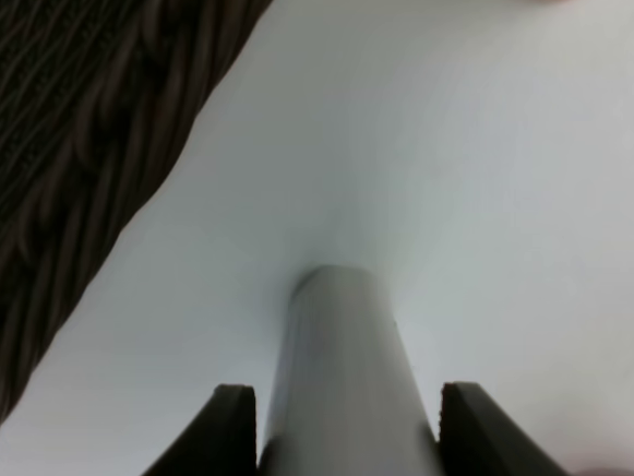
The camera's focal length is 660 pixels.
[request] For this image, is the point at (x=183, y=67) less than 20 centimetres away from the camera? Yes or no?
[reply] yes
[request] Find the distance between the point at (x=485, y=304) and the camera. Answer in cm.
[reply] 20.8 centimetres
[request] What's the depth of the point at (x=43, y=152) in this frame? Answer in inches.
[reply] 7.6 inches
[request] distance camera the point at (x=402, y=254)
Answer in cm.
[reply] 20.5 centimetres
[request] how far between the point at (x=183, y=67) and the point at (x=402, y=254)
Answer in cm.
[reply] 11.7 centimetres
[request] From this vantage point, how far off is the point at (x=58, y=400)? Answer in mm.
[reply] 217 millimetres
